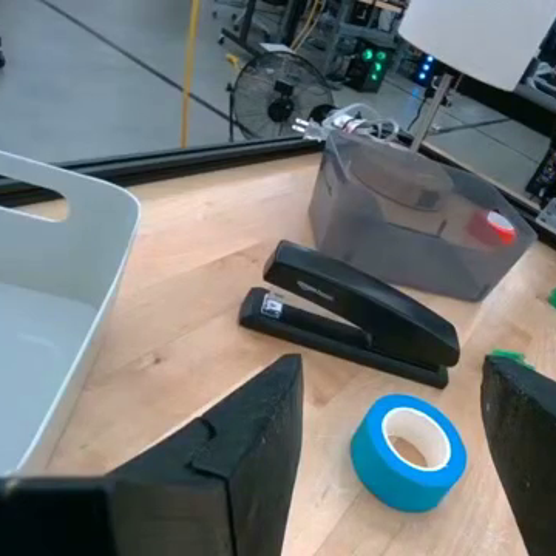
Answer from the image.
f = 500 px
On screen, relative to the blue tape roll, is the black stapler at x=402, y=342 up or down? Up.
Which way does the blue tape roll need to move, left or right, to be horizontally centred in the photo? Left.
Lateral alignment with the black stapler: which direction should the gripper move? Right.
